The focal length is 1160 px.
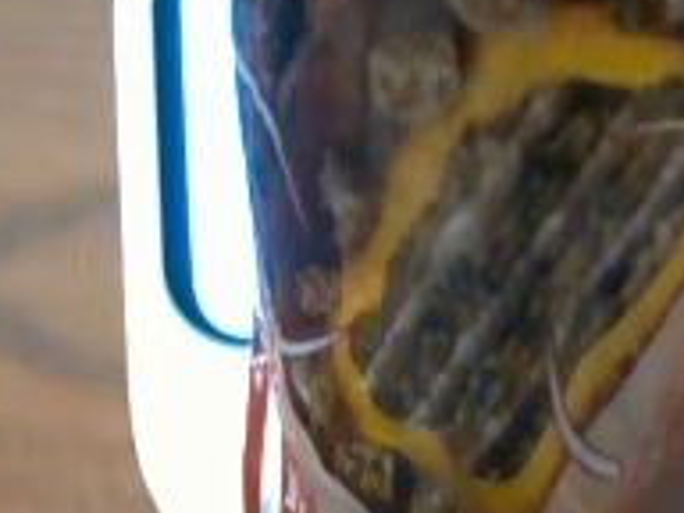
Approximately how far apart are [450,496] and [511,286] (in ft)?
0.042

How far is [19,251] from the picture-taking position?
30.6cm

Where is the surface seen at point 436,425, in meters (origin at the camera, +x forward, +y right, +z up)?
(0.067, 0.006, -0.010)

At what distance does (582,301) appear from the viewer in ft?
0.217

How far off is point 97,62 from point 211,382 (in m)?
0.145

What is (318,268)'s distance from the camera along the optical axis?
68 millimetres

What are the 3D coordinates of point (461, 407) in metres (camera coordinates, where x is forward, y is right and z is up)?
(0.067, 0.007, -0.009)

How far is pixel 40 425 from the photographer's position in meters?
0.284

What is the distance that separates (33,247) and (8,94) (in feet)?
0.162

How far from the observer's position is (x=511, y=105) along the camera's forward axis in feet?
0.209

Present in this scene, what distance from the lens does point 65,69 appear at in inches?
13.01

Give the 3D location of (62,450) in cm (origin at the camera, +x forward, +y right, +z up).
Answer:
(28.1, -6.7, -4.7)

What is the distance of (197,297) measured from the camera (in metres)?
0.220

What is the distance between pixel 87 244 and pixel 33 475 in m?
0.062

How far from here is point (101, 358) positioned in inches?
11.47

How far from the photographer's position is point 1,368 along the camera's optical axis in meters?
0.292
